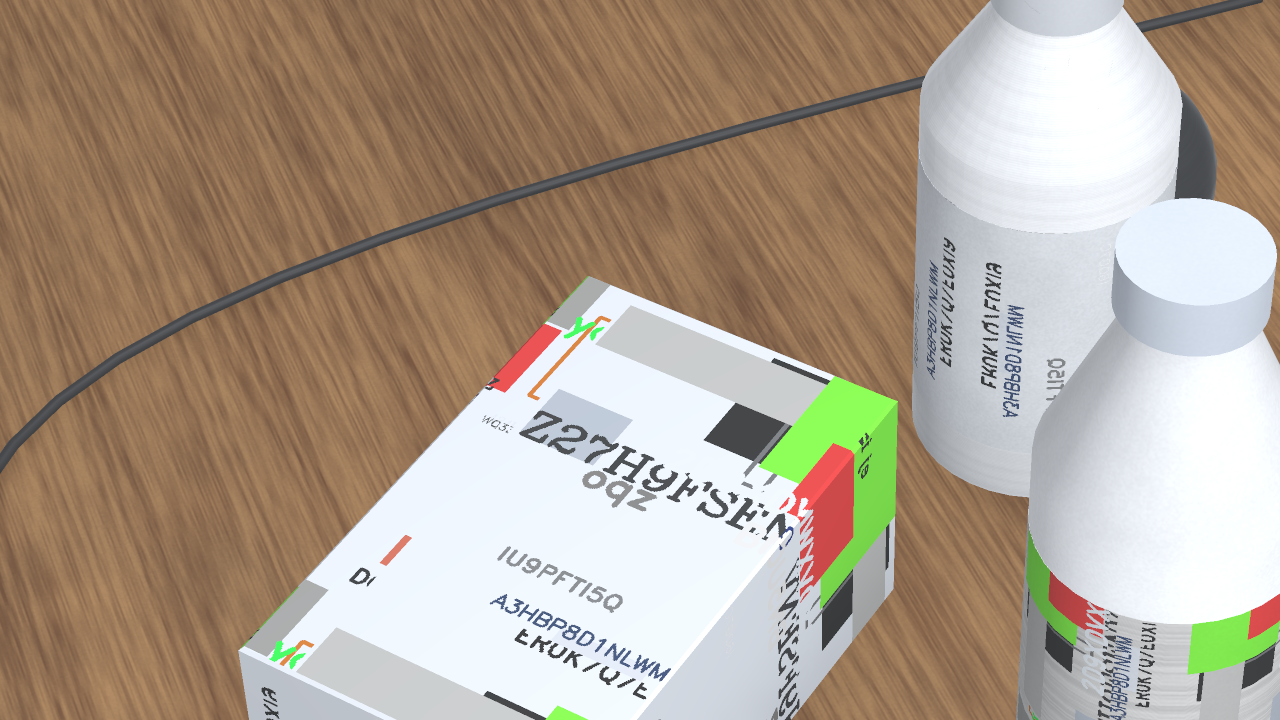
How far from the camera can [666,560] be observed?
2.646 feet

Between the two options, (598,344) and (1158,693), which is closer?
(1158,693)

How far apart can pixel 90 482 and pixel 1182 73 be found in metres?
0.318

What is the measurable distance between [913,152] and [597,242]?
0.296 feet

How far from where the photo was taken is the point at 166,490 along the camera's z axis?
3.004ft

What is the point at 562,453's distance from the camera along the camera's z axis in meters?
0.831

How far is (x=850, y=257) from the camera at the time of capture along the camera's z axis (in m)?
0.969

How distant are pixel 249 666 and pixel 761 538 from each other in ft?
0.371

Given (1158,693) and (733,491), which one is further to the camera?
(733,491)

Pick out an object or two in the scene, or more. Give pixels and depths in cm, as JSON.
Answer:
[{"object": "bottle", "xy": [1162, 489], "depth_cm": 71.3}]

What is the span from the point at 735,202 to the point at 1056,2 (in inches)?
7.21

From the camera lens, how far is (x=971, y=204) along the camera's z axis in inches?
33.44

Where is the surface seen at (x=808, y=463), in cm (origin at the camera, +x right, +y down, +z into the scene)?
(3.7, 2.3, 82.6)

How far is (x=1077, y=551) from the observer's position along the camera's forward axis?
729 millimetres

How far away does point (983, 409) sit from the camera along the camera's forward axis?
2.918 feet

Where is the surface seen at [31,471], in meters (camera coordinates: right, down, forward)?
(-0.149, 0.027, 0.922)

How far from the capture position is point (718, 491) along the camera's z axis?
82.1cm

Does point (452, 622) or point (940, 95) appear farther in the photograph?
point (940, 95)
